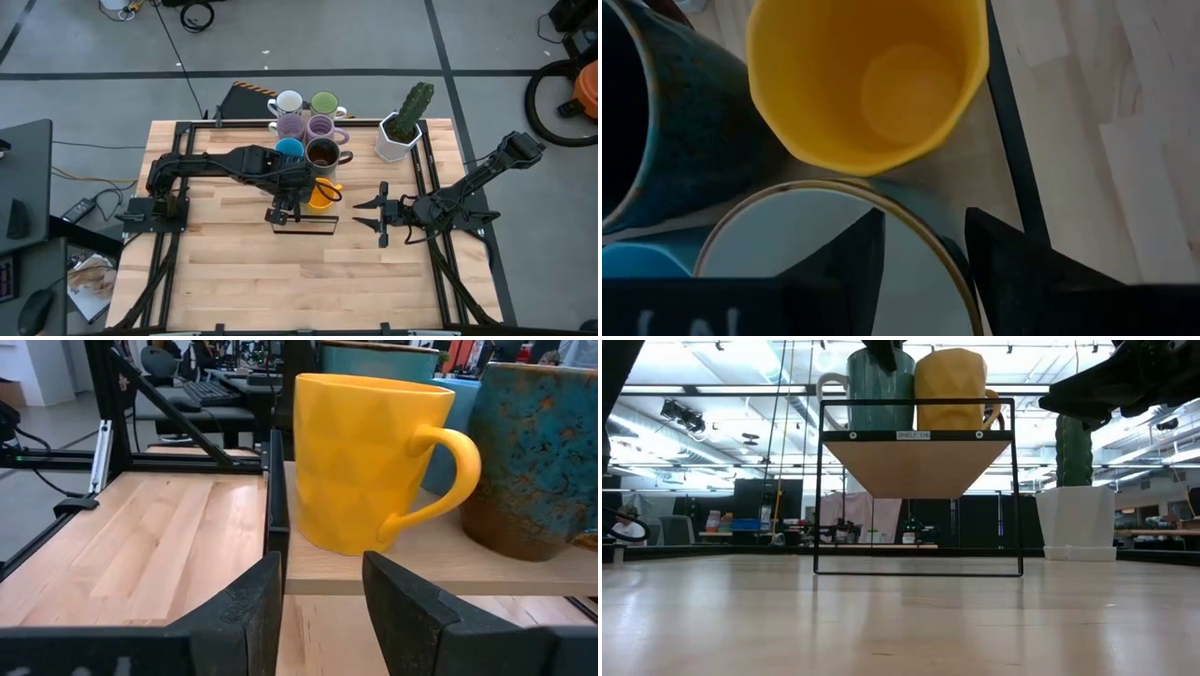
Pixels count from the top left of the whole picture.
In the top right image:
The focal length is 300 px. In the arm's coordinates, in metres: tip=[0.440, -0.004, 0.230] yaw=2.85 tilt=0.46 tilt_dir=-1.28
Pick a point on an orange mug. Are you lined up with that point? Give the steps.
Orange mug: at (872, 76)
Going straight down, the gripper lands at: (955, 205)
Offset right in the picture ≈ -0.051 m
Offset up in the picture ≈ 0.083 m
Picture right, in the arm's axes = (cos(yaw), sin(yaw)) = (cos(2.85), sin(2.85)) = (-0.958, 0.287)
Picture up, in the arm's axes = (-sin(yaw), cos(yaw)) = (-0.287, -0.958)
Move = offset right × picture right + offset up × picture up = -0.051 × (-0.958, 0.287) + 0.083 × (-0.287, -0.958) = (0.025, -0.094) m
Target = tip + move = (0.440, -0.004) + (0.025, -0.094) = (0.465, -0.098) m
Distance to move = √(0.025² + (-0.094)²) = 0.097 m
Lined up (within 0.02 m)? 0.097 ≥ 0.02, so no
